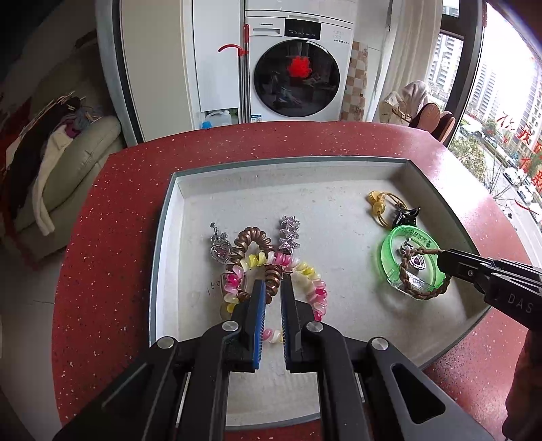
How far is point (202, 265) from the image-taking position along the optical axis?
16.3 centimetres

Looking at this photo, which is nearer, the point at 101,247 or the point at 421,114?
the point at 101,247

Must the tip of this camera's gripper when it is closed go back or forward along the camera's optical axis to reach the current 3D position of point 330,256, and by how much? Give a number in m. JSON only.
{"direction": "forward", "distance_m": 0.041}

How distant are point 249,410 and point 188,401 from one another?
9.0 centimetres

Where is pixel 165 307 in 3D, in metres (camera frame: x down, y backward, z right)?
(0.052, -0.124, -0.074)

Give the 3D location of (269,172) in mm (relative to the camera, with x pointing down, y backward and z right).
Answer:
(-61, -209, -4)

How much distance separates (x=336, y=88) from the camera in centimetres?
98.6

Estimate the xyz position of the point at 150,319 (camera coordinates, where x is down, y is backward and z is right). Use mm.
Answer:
(52, -102, -74)

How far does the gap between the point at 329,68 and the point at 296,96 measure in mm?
271

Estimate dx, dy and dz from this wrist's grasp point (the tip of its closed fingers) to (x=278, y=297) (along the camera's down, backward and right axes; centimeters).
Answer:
(1.4, -1.9, 0.4)

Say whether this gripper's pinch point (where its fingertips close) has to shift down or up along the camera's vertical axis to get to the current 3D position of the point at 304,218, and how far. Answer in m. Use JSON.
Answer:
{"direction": "up", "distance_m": 0.047}

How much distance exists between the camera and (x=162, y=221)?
0.152 metres

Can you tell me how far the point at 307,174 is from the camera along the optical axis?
0.220 m

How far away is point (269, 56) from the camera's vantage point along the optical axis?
80.0 centimetres

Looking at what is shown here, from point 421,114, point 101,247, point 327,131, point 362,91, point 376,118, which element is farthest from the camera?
point 362,91

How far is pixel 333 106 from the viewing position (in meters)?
1.089

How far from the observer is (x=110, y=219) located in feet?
0.647

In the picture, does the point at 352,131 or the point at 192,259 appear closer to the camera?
the point at 192,259

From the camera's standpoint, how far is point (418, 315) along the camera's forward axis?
0.137m

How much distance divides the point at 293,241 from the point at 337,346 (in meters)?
0.114

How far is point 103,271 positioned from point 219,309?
5.27 inches

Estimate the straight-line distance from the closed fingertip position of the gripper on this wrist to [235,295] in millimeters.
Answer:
25

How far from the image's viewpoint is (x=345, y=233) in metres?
0.187

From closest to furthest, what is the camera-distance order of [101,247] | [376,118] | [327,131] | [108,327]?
[108,327], [101,247], [327,131], [376,118]

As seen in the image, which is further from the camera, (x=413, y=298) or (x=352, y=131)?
(x=352, y=131)

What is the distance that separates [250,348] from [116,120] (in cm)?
107.7

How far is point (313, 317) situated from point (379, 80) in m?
1.646
